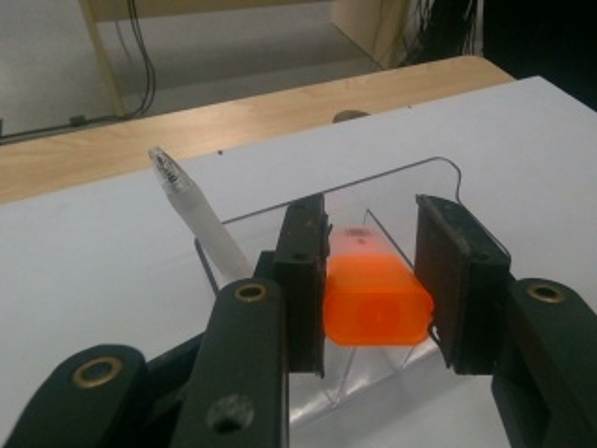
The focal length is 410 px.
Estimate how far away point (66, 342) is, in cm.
22.7
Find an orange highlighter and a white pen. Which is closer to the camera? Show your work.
Orange highlighter: at (377, 301), depth ≈ 8.1 cm
White pen: at (183, 191), depth ≈ 14.1 cm
Compare the depths: 8.1 < 14.1
Answer: orange highlighter
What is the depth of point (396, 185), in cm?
20.4
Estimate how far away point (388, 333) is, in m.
0.081
